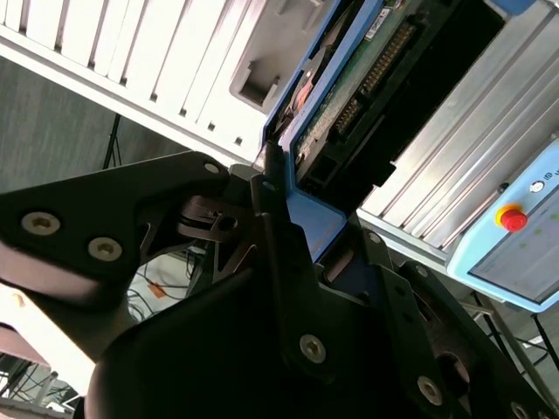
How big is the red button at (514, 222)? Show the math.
Real size: about 2.9 cm
Endpoints: (514, 209), (514, 231)
Apparent size = 231 - 209 = 22 px
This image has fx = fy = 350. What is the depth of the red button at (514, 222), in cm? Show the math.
Distance from the camera = focal length * real size / apparent size = 350 * 2.9 / 22 = 46.1 cm
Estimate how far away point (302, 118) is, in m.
0.159
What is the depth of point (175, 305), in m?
0.071
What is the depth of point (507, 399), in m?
0.085
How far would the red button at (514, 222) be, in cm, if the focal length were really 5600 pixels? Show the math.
Distance from the camera = focal length * real size / apparent size = 5600 * 2.9 / 22 = 738.2 cm
